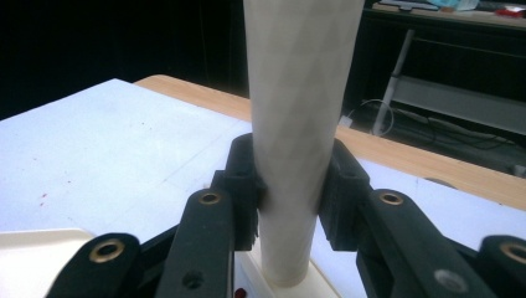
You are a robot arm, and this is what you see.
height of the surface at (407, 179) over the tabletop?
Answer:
Its height is 0.0 in.
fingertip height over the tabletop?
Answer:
The tips are 5.1 in up.
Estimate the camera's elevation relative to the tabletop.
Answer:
The camera is at 7.9 in.
